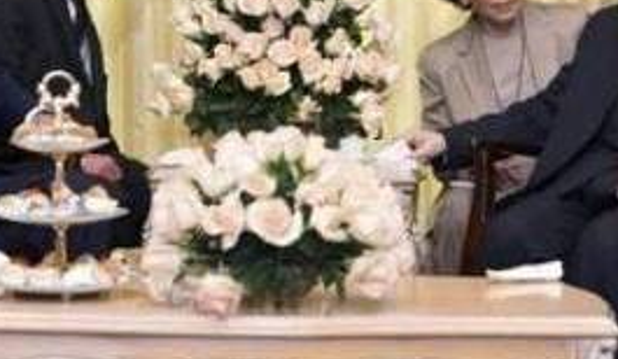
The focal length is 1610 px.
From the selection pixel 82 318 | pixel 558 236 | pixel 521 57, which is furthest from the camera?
pixel 521 57

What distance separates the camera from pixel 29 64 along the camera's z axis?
4.58m

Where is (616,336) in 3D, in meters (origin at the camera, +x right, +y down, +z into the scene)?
(0.51, 0.26, 2.70)

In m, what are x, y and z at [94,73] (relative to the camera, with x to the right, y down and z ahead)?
(-0.65, -0.32, 4.83)

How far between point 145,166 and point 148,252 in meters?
2.24

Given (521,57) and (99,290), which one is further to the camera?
(521,57)

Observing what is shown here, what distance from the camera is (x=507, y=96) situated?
4.74 m

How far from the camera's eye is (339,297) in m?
2.79

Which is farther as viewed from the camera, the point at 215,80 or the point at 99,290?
the point at 215,80

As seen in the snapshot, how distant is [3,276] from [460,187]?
2.00 meters

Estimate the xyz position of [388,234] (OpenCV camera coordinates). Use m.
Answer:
(0.13, 0.09, 2.71)

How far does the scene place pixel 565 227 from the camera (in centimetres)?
401

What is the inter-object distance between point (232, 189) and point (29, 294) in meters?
0.43

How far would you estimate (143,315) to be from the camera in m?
2.67

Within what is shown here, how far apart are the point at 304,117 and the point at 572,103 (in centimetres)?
70

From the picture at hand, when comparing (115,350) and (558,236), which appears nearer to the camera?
(115,350)

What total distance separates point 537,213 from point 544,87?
730 millimetres

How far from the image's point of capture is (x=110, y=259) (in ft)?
9.95

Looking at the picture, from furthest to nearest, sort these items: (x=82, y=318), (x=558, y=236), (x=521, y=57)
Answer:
1. (x=521, y=57)
2. (x=558, y=236)
3. (x=82, y=318)

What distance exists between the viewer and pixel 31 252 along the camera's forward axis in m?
3.96

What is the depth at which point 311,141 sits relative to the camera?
280 centimetres

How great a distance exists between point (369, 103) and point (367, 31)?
0.68 ft

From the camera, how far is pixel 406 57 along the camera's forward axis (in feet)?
17.8
